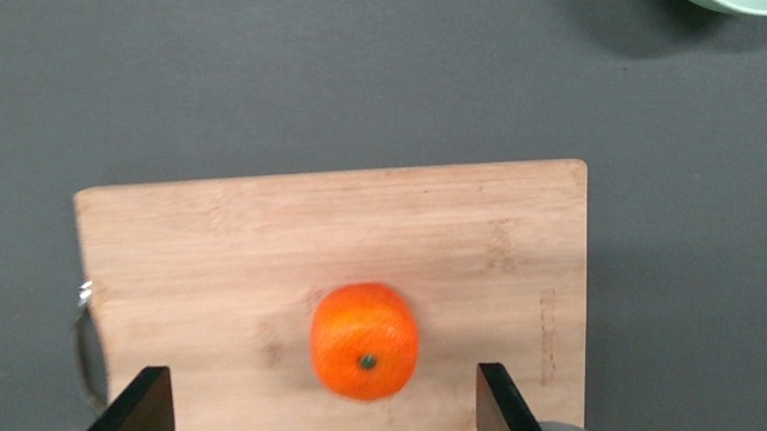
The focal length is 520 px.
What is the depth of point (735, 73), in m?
0.337
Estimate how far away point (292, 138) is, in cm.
34.2
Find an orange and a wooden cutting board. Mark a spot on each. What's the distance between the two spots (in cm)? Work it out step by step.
Orange: pixel (362, 330), depth ≈ 29.5 cm
Wooden cutting board: pixel (210, 272), depth ≈ 34.5 cm
Difference across the image ≈ 10.4 cm
Depth difference = 34.5 - 29.5 = 5.0 cm
Distance = √(difference across the image² + depth difference²) = √(10.4² + 5.0²) = 11.5 cm
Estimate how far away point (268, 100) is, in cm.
33.8
